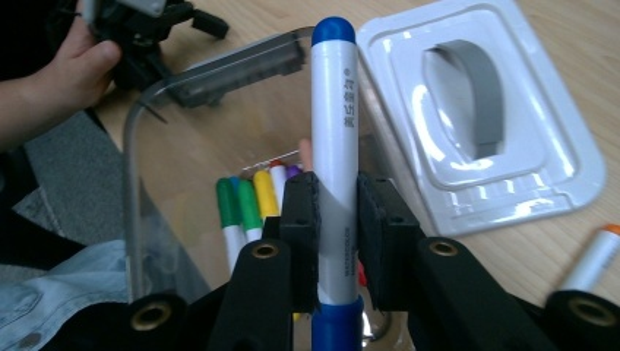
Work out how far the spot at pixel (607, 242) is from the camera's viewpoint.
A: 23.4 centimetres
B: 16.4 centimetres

A

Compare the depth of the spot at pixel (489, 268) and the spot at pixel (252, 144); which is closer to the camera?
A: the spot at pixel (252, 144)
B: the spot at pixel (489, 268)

B

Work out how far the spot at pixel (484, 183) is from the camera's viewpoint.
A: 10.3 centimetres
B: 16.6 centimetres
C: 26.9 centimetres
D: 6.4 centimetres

C

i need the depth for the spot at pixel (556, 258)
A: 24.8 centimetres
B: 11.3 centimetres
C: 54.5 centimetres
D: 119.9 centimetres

A

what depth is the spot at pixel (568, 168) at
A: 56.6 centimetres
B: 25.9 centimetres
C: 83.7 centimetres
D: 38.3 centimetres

B

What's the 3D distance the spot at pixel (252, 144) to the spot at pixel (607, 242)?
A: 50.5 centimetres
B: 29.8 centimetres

B

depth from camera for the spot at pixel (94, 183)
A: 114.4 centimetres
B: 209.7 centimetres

A

